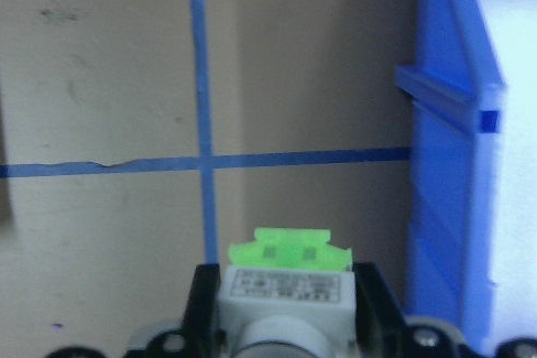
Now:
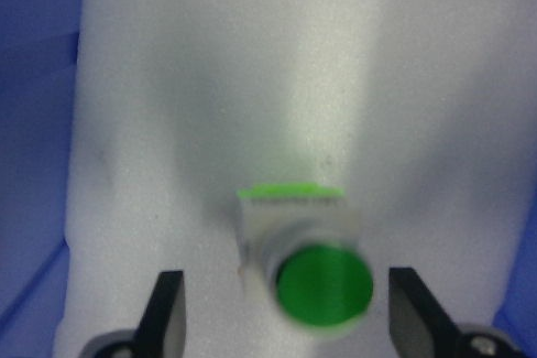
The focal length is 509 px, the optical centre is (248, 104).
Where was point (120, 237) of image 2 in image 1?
hidden
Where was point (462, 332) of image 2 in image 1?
on the gripper
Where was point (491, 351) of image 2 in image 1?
on the gripper
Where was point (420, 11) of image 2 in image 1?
out of view
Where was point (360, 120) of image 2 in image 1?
out of view
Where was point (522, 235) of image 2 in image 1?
out of view
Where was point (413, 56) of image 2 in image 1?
out of view
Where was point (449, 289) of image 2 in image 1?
out of view
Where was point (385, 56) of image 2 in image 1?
out of view
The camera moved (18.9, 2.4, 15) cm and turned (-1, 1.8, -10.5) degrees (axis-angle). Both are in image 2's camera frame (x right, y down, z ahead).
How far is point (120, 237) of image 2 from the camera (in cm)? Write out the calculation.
Match in image 1: hidden, so can't triangulate
Estimated depth ≈ 22.1 cm
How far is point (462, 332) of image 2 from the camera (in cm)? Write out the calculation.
Match in image 1: it moves with the camera, so can't triangulate
Estimated depth ≈ 11.6 cm
